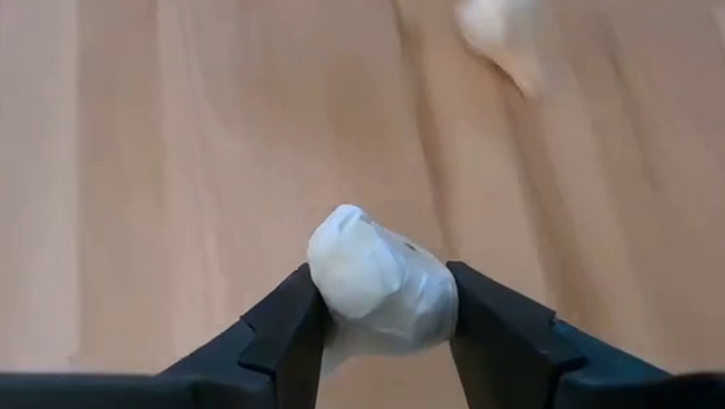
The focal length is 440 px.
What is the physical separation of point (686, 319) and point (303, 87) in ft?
0.754

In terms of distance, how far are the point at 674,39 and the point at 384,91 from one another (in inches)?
6.82

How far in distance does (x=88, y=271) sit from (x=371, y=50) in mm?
193

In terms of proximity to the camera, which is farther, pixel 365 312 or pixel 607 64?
pixel 607 64

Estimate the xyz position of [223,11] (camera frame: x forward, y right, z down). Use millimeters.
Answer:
(258, -83, -115)

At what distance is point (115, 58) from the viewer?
24.7 centimetres

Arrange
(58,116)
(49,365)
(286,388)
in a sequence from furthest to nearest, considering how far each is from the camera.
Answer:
(58,116) > (49,365) > (286,388)

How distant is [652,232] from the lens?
0.753 ft

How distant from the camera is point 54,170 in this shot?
0.228m

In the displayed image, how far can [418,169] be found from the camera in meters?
0.235

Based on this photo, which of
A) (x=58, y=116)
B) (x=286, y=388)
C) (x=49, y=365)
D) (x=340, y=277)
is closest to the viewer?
(x=286, y=388)

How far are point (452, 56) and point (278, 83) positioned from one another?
0.330 ft

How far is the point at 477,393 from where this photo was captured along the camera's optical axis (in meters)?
0.086

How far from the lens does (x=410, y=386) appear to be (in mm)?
205

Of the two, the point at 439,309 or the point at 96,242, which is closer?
the point at 439,309

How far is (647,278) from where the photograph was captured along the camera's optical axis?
223mm

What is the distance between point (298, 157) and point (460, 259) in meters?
0.100

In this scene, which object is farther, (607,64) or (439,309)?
(607,64)

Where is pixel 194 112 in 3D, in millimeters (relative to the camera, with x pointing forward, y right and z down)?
(240, -94, -51)

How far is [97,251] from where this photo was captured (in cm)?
21.7

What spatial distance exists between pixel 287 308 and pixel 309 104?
0.594ft

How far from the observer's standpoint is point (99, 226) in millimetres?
220

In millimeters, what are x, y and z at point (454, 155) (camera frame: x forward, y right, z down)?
(238, 49, -26)
